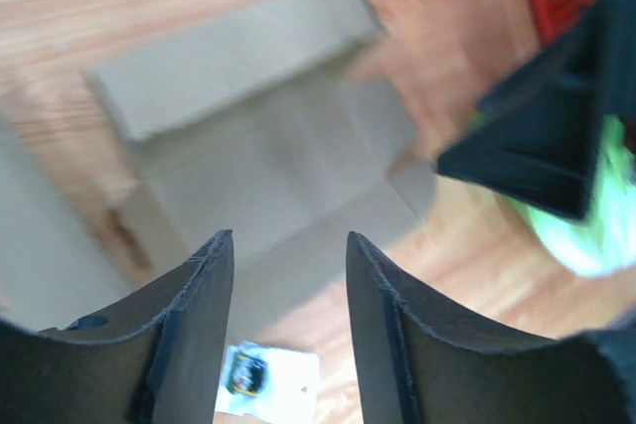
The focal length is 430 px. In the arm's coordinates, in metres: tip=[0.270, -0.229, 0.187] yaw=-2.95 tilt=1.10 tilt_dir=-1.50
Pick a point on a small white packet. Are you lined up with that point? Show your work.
Small white packet: pixel (283, 403)
Where the gripper would land if lowered vertically: (229, 257)
Error right in the picture ≈ 0.044 m
Error up in the picture ≈ -0.104 m
Picture right, in the arm's axes = (cos(yaw), sin(yaw)) = (cos(-2.95), sin(-2.95)) = (-0.982, -0.190)
Picture up, in the arm's axes = (-sin(yaw), cos(yaw)) = (0.190, -0.982)
Move = error right × picture right + error up × picture up = 0.044 × (-0.982, -0.190) + (-0.104) × (0.190, -0.982) = (-0.063, 0.094) m
Target = tip + move = (0.270, -0.229) + (-0.063, 0.094) = (0.207, -0.135) m
Length of the move = √((-0.063)² + 0.094²) = 0.113 m
Lined up (within 0.02 m)? 0.113 ≥ 0.02, so no
